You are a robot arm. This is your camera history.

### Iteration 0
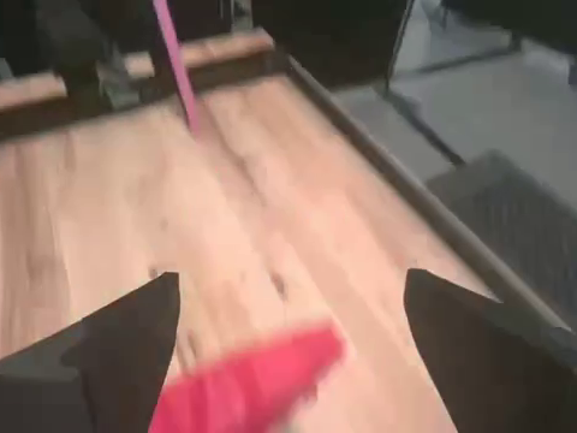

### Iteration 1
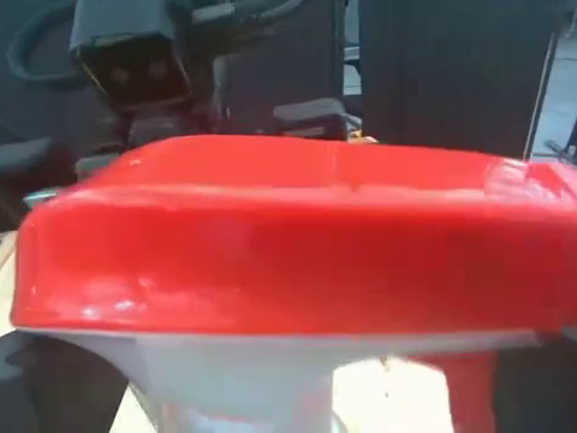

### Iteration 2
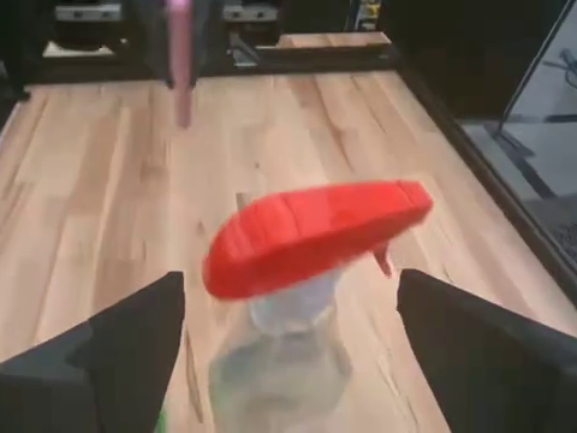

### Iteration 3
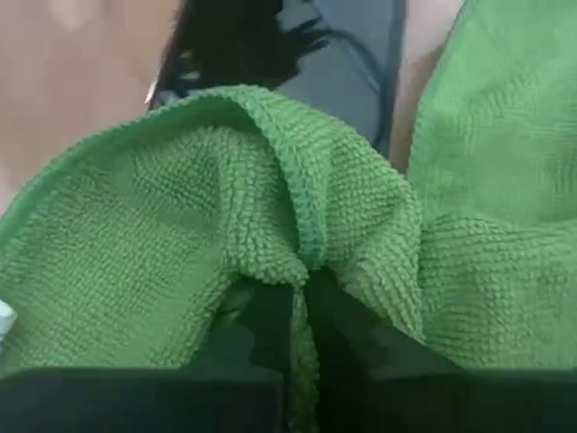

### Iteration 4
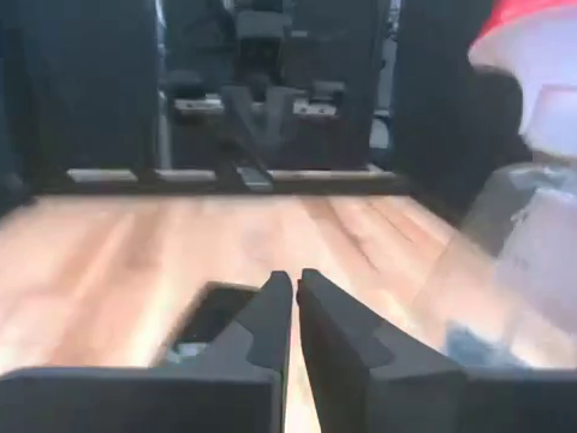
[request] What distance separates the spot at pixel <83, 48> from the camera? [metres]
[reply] The depth is 1.14 m.
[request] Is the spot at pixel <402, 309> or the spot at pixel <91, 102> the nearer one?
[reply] the spot at pixel <402, 309>
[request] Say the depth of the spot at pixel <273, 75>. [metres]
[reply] It's roughly 0.41 m from the lens.
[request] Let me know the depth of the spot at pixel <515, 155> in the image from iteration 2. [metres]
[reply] Approximately 1.82 m.
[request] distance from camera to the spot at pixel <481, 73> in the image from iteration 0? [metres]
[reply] About 2.17 m.
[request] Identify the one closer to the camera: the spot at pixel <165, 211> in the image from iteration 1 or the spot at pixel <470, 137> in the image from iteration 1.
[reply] It looks like the spot at pixel <165, 211> in the image from iteration 1 is nearer.
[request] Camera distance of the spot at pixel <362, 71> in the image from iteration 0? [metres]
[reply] It's about 1.92 m away.
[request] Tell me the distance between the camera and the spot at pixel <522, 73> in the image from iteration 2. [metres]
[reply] Around 1.80 m.
